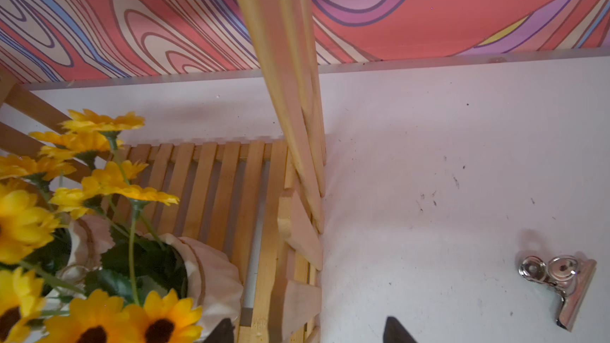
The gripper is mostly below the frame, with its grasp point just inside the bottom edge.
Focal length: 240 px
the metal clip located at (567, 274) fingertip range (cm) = 24.8
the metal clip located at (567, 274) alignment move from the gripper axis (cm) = right 22.1; down 6.1
